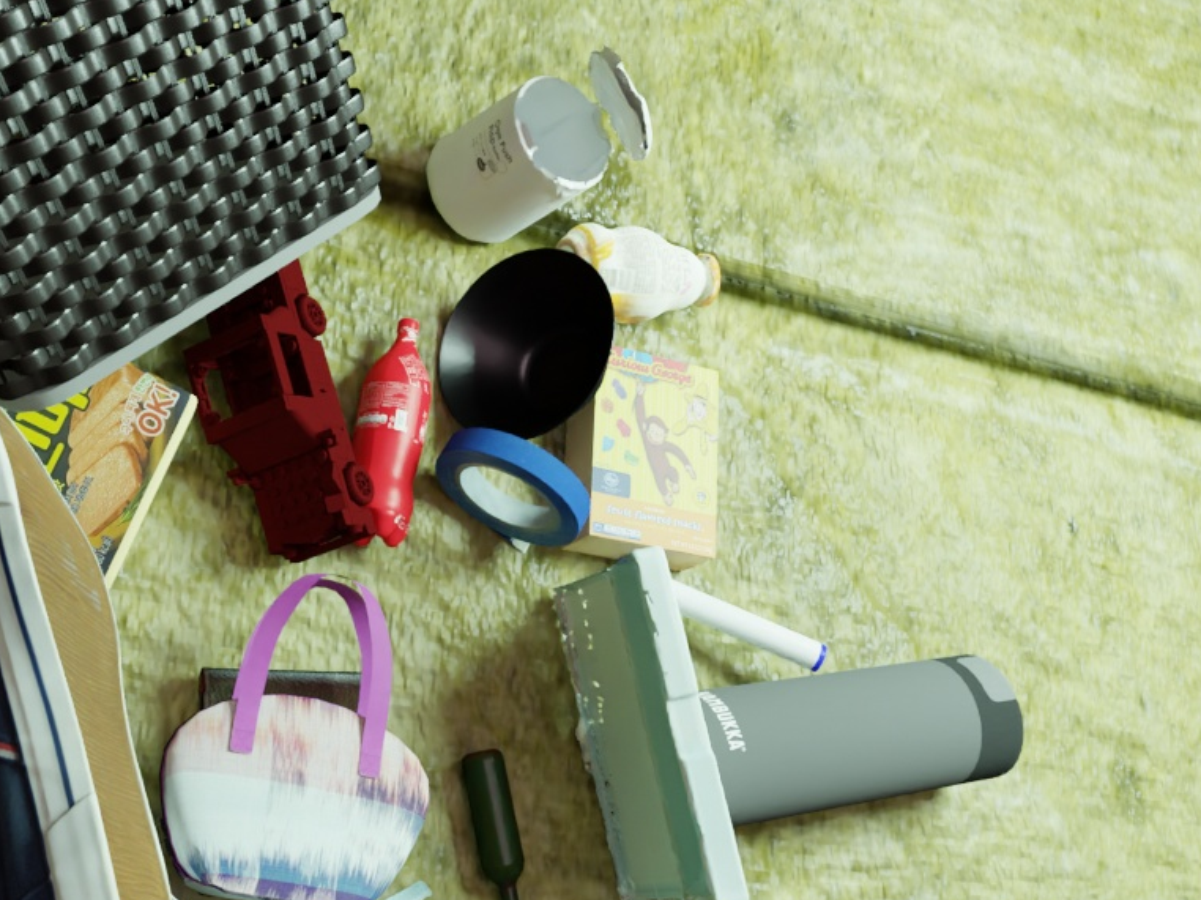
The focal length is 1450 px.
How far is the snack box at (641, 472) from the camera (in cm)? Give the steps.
Edges: (620, 347), (620, 557)
Actual span ≈ 13.4 cm
Span in the image = 557 - 347 = 210 px
Distance from the camera = focal length · actual span / span in the image = 1450 · 13.4 / 210 = 92.5 cm
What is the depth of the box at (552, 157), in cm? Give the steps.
Edges: (435, 208), (636, 87)
Actual span ≈ 14.4 cm
Span in the image = √((636 - 435)² + (208 - 87)²) = 235 px
Distance from the camera = focal length · actual span / span in the image = 1450 · 14.4 / 235 = 88.9 cm
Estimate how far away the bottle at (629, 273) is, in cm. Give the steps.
Edges: (556, 247), (717, 259)
Actual span ≈ 10.5 cm
Span in the image = √((717 - 556)² + (259 - 247)²) = 161 px
Distance from the camera = focal length · actual span / span in the image = 1450 · 10.5 / 161 = 94.6 cm
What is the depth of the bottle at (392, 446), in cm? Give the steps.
Edges: (415, 319), (376, 535)
Actual span ≈ 12.9 cm
Span in the image = √((415 - 376)² + (535 - 319)²) = 219 px
Distance from the camera = focal length · actual span / span in the image = 1450 · 12.9 / 219 = 85.4 cm
